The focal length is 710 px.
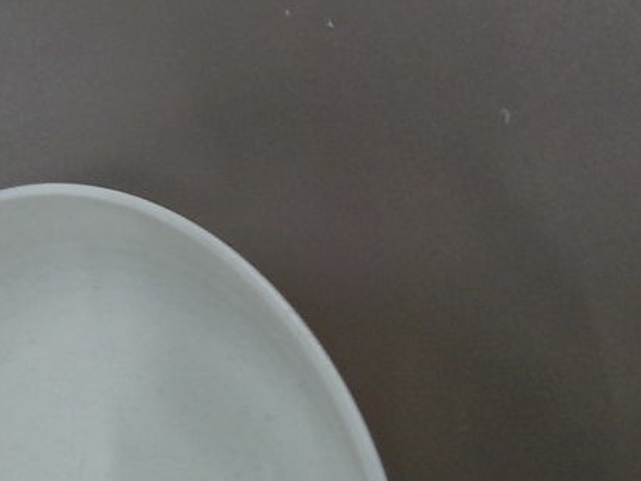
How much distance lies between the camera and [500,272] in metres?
0.175

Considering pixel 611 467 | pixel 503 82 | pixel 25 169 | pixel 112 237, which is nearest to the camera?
pixel 611 467

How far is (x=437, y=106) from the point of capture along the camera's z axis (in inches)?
7.37

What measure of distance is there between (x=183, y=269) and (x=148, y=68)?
7.0 centimetres

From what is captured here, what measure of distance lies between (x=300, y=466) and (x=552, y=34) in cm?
12.6

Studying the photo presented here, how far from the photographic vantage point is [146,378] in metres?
0.204

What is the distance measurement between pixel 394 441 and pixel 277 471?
0.031m

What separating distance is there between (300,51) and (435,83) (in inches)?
1.66

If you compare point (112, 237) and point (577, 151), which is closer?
point (577, 151)

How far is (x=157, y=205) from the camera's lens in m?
0.200

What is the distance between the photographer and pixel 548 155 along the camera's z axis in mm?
174

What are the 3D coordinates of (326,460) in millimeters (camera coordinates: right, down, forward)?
(2, 54, 176)

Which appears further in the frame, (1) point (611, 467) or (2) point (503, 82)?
(2) point (503, 82)

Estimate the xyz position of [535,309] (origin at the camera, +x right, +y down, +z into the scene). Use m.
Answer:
(0.052, 0.017, 0.170)

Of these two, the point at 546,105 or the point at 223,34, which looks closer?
the point at 546,105

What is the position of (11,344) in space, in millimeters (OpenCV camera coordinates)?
(-95, 32, 222)

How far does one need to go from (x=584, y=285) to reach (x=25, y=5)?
8.15 inches

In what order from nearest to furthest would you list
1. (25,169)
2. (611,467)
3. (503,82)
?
(611,467) < (503,82) < (25,169)

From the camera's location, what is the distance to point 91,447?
21.0 centimetres

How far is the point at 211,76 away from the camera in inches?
8.50

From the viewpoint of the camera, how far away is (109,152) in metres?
0.227

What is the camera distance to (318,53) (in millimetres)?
203

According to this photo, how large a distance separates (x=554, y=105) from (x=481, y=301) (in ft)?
0.171
